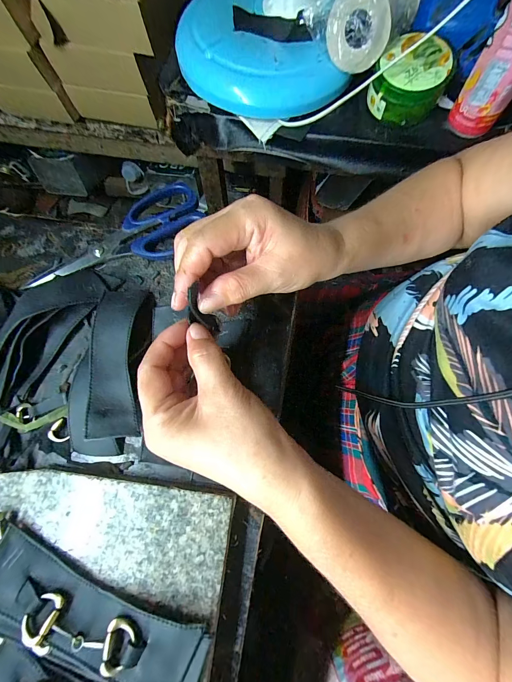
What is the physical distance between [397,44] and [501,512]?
56.7cm

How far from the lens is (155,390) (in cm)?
16.7

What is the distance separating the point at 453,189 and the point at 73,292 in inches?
14.23

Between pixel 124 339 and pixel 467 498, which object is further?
pixel 124 339

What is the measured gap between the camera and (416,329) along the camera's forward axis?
273mm

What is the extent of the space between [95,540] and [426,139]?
621mm

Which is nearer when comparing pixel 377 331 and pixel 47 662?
pixel 47 662

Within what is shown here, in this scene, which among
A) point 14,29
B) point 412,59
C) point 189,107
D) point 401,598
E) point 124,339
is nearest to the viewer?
point 401,598

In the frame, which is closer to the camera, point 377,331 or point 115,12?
point 377,331

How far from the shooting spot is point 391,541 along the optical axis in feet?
0.63

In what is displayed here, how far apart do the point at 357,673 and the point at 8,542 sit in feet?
1.13

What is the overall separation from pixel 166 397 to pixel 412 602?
0.637ft

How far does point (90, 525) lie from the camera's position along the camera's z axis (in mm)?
209

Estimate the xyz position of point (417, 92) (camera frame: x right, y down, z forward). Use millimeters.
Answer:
(221, -339, 391)

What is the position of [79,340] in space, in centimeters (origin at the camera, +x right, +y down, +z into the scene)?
(-16.4, -0.1, 26.7)

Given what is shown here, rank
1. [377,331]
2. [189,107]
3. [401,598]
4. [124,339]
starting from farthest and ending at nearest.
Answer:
[189,107] → [377,331] → [124,339] → [401,598]

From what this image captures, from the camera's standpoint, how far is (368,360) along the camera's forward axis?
302 mm

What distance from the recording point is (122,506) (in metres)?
0.21

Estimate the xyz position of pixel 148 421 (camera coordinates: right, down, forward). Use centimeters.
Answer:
(-6.0, 4.5, 16.0)

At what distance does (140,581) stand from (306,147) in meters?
0.57

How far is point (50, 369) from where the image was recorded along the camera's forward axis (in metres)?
0.26

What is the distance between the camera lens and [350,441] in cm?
33.0

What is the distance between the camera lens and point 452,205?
270mm
